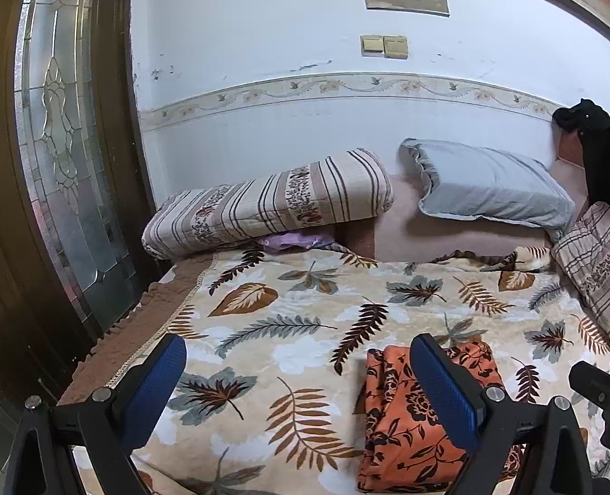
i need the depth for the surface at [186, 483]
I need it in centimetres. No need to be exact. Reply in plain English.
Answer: I'd say 25 cm.
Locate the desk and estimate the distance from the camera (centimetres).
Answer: There isn't a desk in this view.
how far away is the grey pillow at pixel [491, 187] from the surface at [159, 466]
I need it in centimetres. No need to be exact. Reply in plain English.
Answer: Best guess: 96 cm.
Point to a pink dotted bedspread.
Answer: This photo doesn't show any pink dotted bedspread.
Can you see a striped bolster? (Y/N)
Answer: Y
